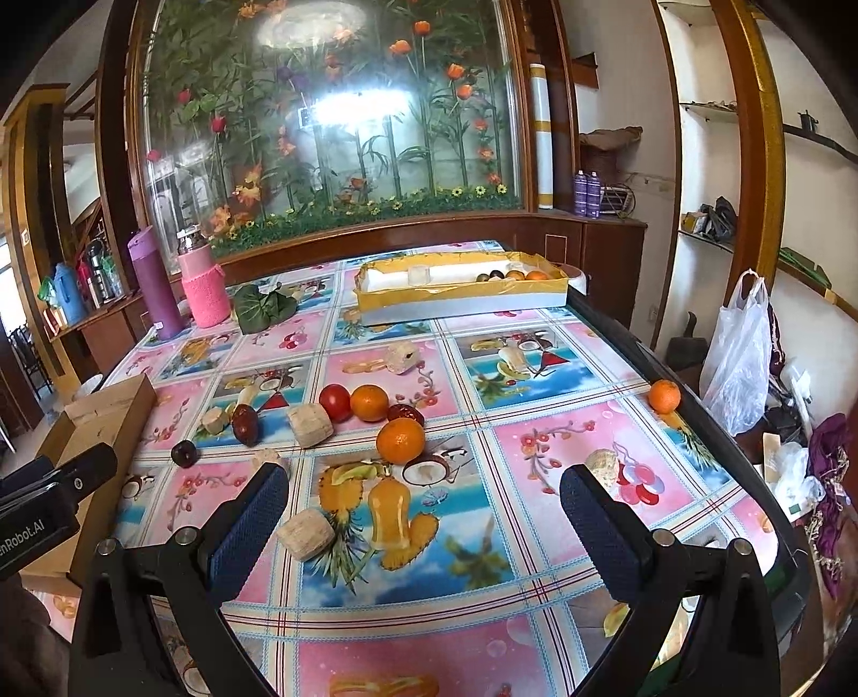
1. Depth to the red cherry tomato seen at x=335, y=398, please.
about 27.4 cm
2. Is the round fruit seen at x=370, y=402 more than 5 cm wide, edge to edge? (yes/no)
no
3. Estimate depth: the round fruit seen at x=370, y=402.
about 26.9 cm
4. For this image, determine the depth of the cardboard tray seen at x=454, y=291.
about 40.6 cm
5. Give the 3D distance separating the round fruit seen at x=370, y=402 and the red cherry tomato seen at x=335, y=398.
about 3.3 cm
